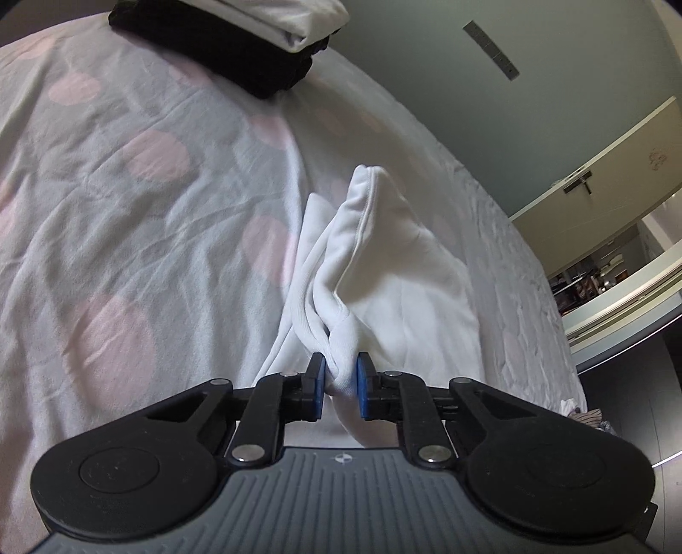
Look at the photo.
**Question:** The point at (533, 336) to the point at (192, 261), how far?
A) 31.0 inches
B) 49.1 inches
**Answer:** A

**Question:** Estimate depth: the point at (594, 414).
A) 25.9 inches
B) 17.8 inches
**Answer:** A

**Question:** Can you tell how far the point at (192, 261) is from the camera?
A) 16.1 inches
B) 8.9 inches
**Answer:** B

**Question:** How far from the point at (567, 387) is the point at (601, 346)?
A) 52.5 inches
B) 30.7 inches
**Answer:** A

**Question:** how far away is the point at (569, 301) from the point at (355, 79)
A) 301.9 inches
B) 172.2 inches
**Answer:** B

